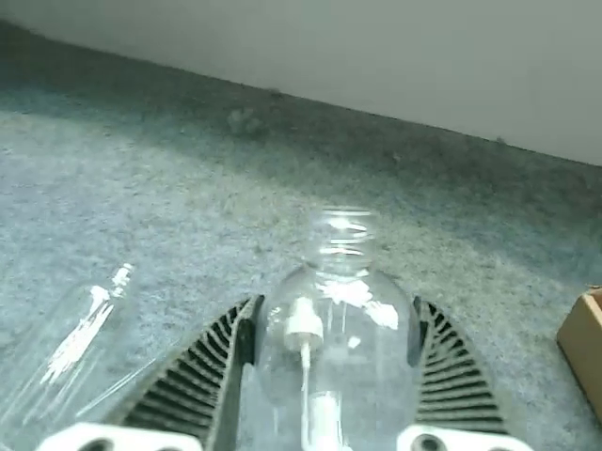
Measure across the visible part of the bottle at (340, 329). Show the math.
Actual size: about 4.3 cm
Opposite edges: (257, 329), (419, 329)
Size in the image = 419 - 257 = 162 px
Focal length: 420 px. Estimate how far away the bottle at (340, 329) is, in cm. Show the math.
Depth = focal length * actual size / size in the image = 420 * 4.3 / 162 = 11.1 cm
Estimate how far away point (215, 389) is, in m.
0.091
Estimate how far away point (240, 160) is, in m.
0.386
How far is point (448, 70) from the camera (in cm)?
40.2
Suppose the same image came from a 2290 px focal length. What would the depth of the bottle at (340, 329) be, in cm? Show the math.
Depth = focal length * actual size / size in the image = 2290 * 4.3 / 162 = 60.8 cm
